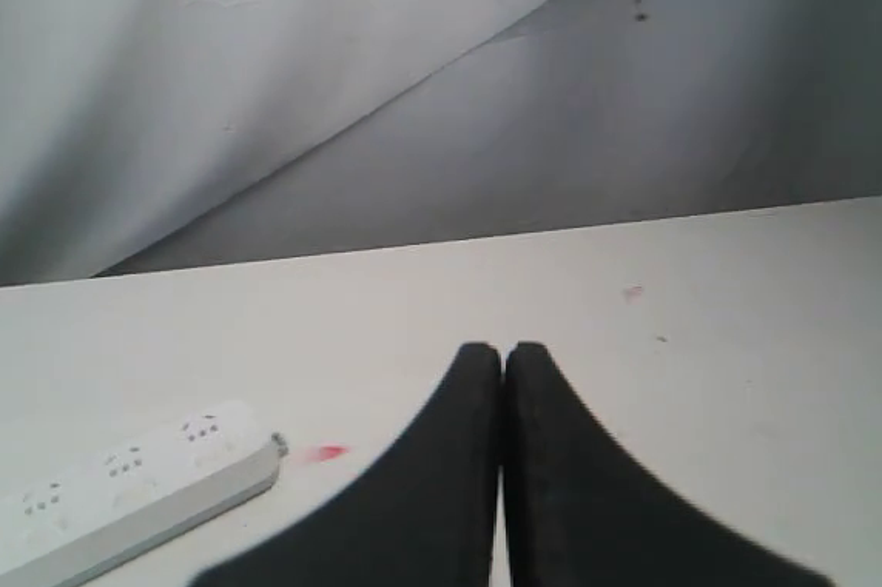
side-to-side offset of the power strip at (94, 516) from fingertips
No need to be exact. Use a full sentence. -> With respect to the gripper tips, the lateral displacement of the power strip at (94, 516) is 21 centimetres left.
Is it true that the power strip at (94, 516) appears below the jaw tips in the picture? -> Yes.
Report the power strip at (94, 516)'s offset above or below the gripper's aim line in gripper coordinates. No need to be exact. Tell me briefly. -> Move 21 centimetres down.
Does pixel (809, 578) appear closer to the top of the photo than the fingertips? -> No.
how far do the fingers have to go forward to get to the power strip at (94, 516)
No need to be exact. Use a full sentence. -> Along the gripper's pointing direction, the power strip at (94, 516) lies ahead of the fingertips by 22 centimetres.
